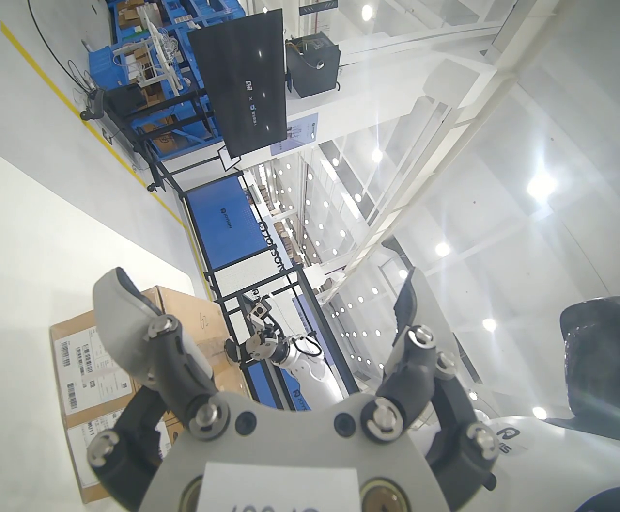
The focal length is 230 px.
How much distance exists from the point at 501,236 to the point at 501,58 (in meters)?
2.84

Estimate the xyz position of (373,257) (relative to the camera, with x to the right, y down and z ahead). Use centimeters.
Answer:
(212.8, -7.8, 638.2)

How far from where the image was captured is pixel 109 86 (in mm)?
2194

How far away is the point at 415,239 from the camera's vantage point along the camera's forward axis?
543.5 centimetres

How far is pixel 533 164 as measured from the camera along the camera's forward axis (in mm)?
3414

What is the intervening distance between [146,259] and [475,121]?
5.51 m

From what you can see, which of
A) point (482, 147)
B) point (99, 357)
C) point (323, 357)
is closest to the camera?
point (99, 357)

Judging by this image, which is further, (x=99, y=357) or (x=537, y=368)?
(x=537, y=368)

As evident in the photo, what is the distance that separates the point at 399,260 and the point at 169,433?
610.1 centimetres

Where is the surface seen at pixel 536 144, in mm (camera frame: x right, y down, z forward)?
(3756, -1803, 3318)

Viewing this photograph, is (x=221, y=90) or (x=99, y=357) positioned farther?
(x=221, y=90)

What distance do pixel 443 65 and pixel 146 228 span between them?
15.901 ft

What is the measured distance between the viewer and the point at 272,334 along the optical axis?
535 millimetres

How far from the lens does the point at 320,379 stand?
0.55 m

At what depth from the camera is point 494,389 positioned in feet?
14.39

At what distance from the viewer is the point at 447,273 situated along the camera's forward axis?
4.95 metres

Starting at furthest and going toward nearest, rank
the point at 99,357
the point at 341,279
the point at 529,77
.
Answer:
the point at 341,279, the point at 529,77, the point at 99,357

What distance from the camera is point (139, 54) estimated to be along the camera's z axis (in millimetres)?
2752

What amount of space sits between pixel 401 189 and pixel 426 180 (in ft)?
1.99

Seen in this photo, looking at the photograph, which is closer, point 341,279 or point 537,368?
point 537,368

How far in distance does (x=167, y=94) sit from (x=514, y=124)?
5.21 m

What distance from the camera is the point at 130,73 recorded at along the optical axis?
2.44m

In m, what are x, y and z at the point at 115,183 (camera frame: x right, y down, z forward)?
(-1.525, -0.645, 1.887)
